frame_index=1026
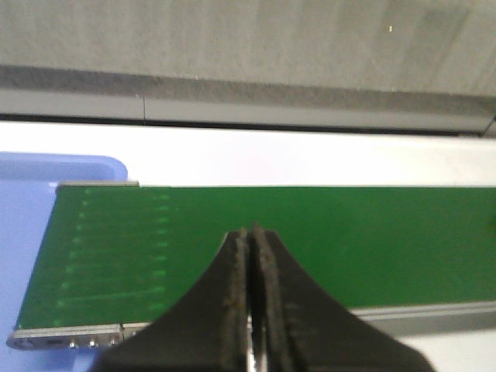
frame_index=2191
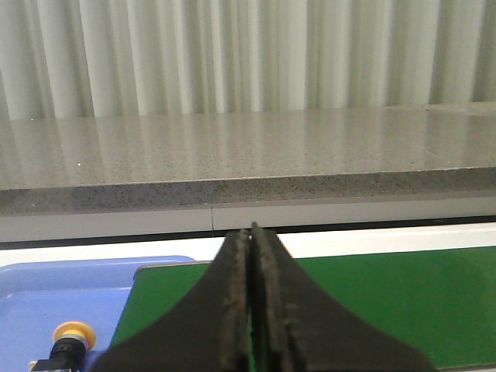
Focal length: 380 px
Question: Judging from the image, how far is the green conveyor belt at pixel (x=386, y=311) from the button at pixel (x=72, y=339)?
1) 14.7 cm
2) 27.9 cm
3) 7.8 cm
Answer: 2

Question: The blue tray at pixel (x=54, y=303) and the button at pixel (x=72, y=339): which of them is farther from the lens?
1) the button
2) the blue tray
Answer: 2

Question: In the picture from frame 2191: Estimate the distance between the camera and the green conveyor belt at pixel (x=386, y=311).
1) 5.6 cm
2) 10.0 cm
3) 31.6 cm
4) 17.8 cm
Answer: 3

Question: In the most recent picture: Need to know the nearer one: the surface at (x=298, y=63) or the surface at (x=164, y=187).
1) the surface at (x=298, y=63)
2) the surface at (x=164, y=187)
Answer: 2

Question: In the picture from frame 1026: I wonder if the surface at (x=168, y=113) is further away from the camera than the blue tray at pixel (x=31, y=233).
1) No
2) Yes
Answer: 2

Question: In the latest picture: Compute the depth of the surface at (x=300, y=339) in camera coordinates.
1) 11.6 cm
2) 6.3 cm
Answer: 2

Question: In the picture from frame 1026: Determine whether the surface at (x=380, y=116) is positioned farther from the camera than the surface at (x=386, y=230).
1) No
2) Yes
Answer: 2

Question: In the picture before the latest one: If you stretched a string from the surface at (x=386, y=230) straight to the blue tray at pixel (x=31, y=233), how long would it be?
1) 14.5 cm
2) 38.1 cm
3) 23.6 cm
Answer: 2

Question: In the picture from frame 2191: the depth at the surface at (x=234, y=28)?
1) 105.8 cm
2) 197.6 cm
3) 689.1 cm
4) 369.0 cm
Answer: 1

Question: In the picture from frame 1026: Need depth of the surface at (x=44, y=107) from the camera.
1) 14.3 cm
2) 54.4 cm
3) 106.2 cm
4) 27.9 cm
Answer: 2

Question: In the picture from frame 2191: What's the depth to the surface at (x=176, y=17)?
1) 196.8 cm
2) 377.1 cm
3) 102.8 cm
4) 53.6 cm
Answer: 3

